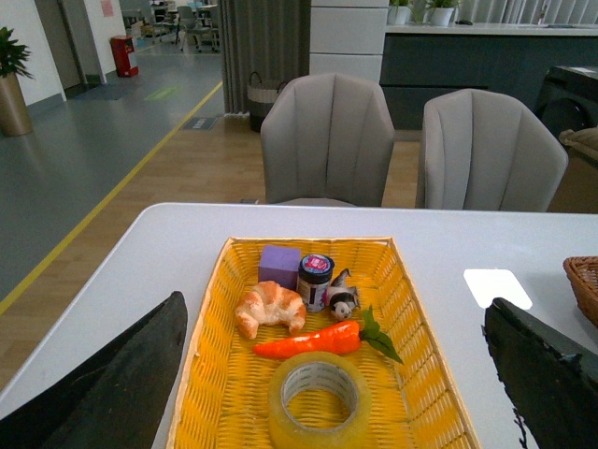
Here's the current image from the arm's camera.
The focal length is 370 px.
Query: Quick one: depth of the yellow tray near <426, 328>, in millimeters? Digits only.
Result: 453
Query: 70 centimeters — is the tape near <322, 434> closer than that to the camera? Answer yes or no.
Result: yes
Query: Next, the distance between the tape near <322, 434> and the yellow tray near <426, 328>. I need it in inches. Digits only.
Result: 7.2
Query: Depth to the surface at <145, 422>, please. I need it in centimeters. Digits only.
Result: 8.0
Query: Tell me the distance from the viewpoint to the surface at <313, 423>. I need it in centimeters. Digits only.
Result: 41.0
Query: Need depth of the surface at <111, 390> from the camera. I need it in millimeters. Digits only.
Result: 67
